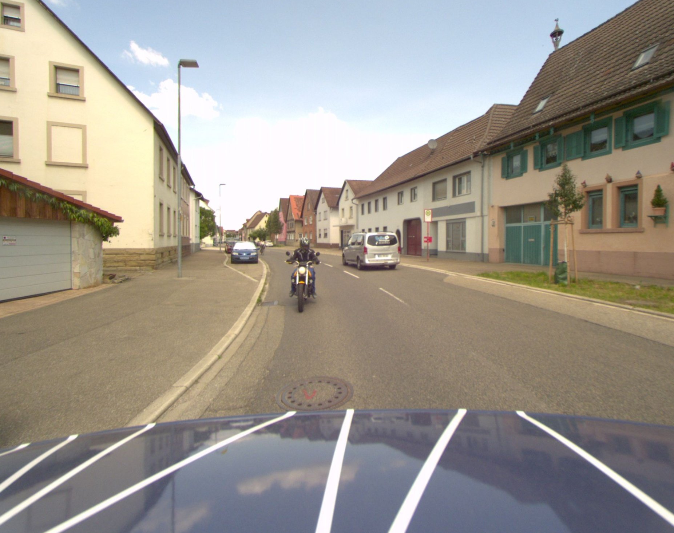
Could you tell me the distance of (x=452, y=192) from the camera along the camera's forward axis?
2038cm

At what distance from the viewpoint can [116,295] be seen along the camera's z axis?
989cm

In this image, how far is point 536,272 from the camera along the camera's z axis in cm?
1331

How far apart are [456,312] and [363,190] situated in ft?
111

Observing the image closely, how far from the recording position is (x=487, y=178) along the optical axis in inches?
678

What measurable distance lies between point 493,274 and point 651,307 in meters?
6.08

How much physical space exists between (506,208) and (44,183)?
20.9m

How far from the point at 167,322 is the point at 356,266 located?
1082 centimetres

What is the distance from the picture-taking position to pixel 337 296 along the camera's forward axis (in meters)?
9.99

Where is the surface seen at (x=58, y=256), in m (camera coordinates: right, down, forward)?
(-7.62, -0.31, 9.47)

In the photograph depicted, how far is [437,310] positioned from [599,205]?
963 cm

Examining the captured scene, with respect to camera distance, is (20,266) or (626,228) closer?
(20,266)

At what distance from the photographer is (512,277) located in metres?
11.9

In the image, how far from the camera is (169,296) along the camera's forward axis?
9.87 meters

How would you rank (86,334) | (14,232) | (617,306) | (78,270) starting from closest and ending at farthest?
1. (86,334)
2. (617,306)
3. (14,232)
4. (78,270)

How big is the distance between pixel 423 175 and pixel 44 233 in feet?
65.4

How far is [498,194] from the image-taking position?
16.7 meters

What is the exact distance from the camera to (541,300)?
8.04 m

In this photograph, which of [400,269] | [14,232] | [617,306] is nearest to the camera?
[617,306]

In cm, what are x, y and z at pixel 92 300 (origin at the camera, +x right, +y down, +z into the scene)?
(-642, 87, 913)

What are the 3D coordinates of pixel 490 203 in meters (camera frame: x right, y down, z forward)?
(8.28, -3.39, 17.23)

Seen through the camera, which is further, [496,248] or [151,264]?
[496,248]

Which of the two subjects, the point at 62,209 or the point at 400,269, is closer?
the point at 62,209
